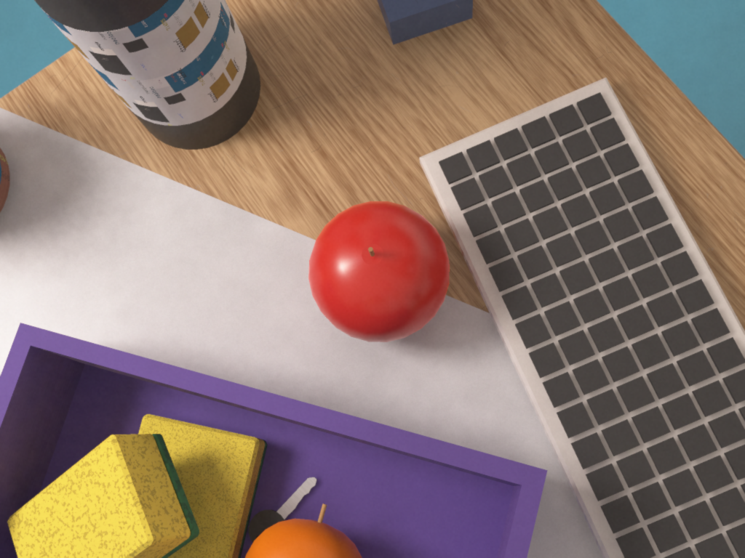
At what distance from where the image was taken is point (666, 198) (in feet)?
1.73

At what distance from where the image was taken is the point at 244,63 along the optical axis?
21.63 inches

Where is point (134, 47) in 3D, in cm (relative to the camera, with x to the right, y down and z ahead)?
(-12.5, -12.1, 45.3)

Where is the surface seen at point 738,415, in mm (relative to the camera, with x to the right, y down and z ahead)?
(209, 78, 493)

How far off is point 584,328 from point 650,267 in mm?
54

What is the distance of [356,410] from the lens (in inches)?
20.89

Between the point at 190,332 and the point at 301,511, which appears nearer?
the point at 301,511

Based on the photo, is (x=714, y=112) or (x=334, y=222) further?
(x=714, y=112)

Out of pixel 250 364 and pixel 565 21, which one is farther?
pixel 565 21

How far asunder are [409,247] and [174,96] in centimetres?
16.7

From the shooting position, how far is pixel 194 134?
0.56 meters

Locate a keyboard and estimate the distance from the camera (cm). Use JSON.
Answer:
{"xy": [607, 322], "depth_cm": 51.1}

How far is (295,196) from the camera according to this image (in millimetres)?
570

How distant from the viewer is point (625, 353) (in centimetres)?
50.5

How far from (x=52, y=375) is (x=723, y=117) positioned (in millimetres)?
1210

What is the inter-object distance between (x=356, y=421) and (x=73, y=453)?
7.89 inches

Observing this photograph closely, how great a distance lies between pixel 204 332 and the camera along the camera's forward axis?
553 mm

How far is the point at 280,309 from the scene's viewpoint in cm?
55.1
